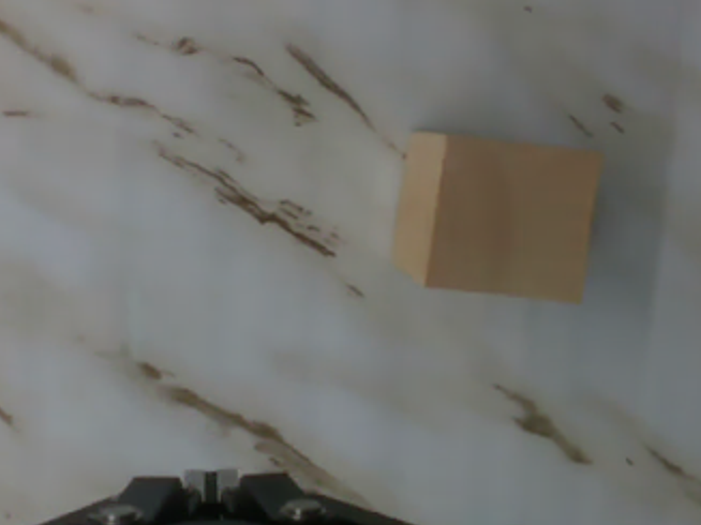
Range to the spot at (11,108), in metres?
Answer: 0.391 metres
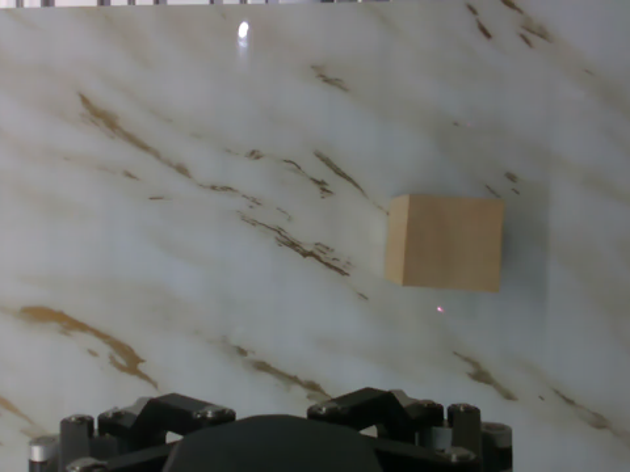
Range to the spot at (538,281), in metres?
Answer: 0.438 metres
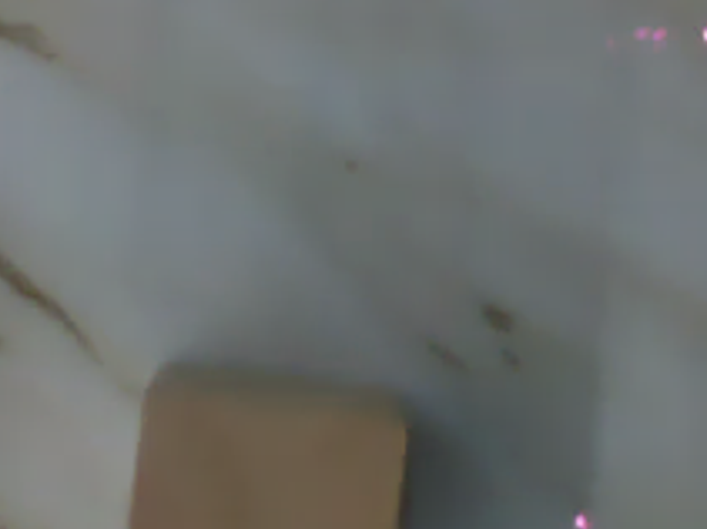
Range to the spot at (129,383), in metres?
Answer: 0.388 metres
